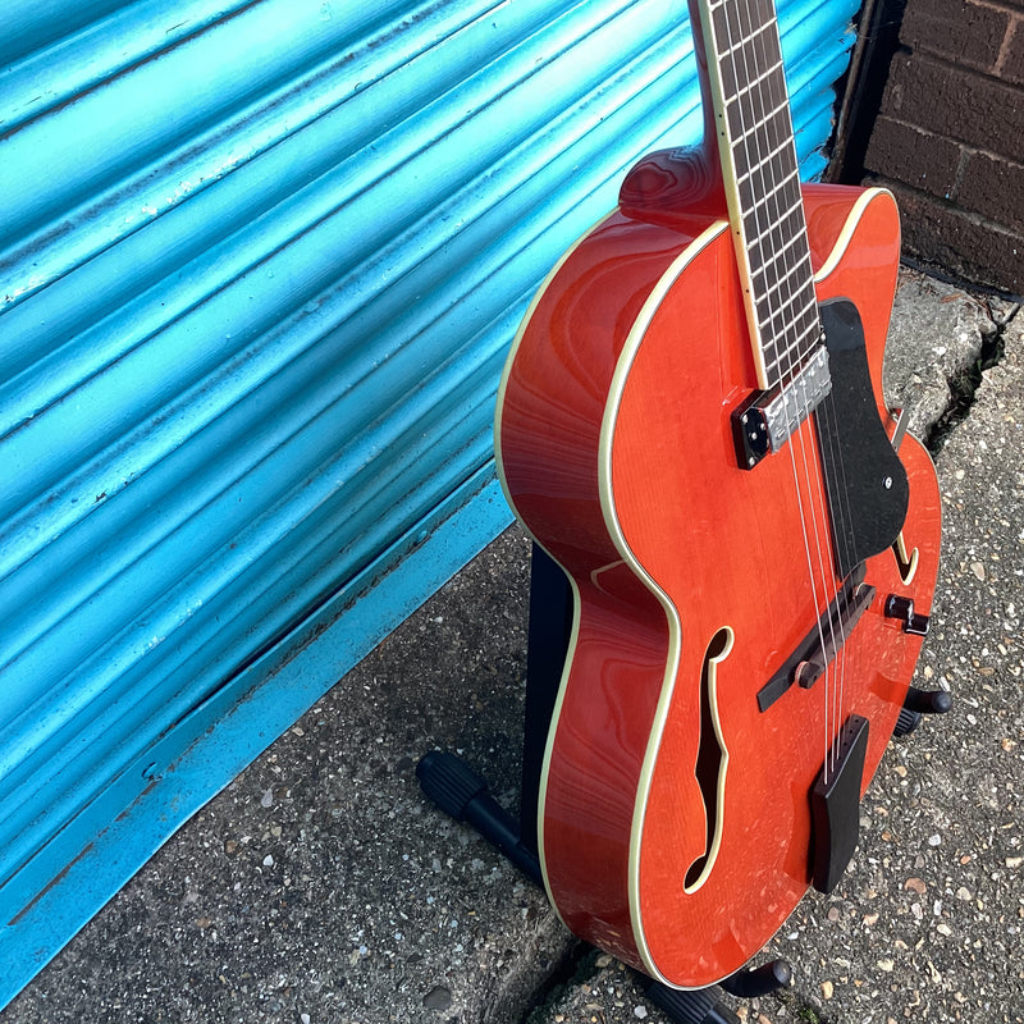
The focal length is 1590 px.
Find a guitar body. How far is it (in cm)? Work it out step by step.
Position in the image: (694, 583)
Edges: (694, 218), (694, 986)
Span in the image = 986 - 218 = 768 px
Actual span ≈ 54.5 cm
Distance = focal length * actual span / span in the image = 1590 * 54.5 / 768 = 112.8 cm
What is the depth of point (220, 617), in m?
1.43
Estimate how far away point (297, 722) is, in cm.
154.5
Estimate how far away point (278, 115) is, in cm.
118.7
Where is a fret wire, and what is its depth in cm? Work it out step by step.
Position in the image: (781, 251)
Edges: (748, 248), (808, 251)
Span in the image = sqrt((808 - 748)^2 + (251 - 248)^2) = 60 px
Actual span ≈ 4.1 cm
Distance = focal length * actual span / span in the image = 1590 * 4.1 / 60 = 108.6 cm
